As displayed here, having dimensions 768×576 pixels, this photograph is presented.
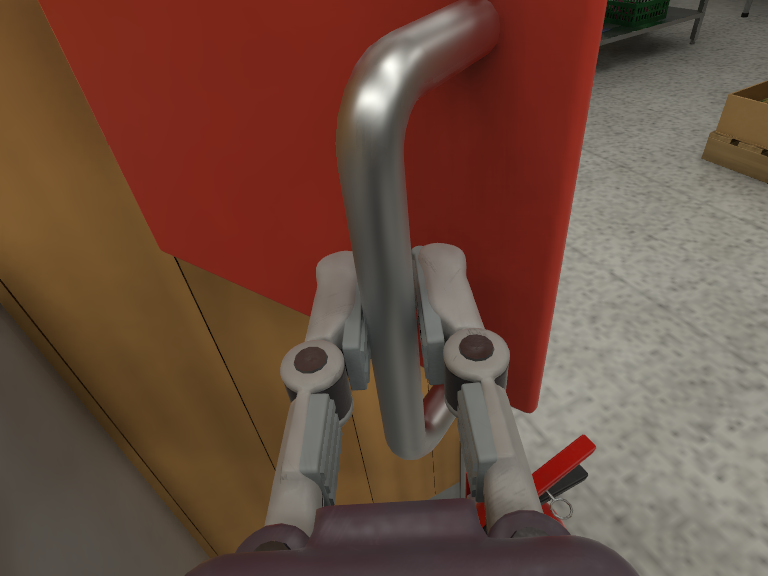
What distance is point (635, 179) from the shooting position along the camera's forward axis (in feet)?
6.680

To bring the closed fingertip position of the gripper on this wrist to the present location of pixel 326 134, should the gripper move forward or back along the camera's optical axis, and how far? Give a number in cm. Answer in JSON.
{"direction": "forward", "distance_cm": 2.4}

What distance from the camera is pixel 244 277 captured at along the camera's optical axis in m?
0.232

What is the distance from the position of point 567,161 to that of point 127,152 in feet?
0.667

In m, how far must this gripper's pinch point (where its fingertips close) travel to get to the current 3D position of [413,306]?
0.015

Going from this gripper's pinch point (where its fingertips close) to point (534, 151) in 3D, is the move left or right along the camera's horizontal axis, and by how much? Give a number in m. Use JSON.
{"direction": "right", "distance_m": 0.032}

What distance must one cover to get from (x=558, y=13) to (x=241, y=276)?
181 millimetres

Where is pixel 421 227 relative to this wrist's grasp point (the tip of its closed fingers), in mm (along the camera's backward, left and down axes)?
(-24, -9, -21)

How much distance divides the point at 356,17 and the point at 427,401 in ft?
0.364

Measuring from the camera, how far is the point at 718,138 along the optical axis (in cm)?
201.6

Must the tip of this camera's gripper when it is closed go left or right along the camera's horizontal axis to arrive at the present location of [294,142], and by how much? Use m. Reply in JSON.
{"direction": "left", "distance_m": 0.031}

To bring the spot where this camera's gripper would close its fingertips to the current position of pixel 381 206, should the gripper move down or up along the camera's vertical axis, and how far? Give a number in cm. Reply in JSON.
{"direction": "up", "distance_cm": 1.7}

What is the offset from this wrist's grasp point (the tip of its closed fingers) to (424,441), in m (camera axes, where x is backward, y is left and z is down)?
(-0.019, -0.009, 0.042)

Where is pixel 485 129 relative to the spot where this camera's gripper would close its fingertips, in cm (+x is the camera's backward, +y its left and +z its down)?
(0.7, -2.2, -4.0)

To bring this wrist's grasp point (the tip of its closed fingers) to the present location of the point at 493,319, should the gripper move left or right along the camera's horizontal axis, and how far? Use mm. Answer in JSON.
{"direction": "right", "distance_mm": 32}

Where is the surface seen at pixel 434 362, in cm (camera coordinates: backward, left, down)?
(-10.2, -1.1, 1.6)

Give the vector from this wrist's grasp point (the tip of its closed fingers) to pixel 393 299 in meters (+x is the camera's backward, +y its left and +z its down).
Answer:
(0.021, 0.000, 0.000)

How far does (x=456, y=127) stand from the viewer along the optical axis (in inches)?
4.63

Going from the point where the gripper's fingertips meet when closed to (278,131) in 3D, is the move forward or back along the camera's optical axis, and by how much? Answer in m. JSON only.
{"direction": "forward", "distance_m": 0.036}

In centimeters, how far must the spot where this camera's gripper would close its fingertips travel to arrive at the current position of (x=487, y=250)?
3.3
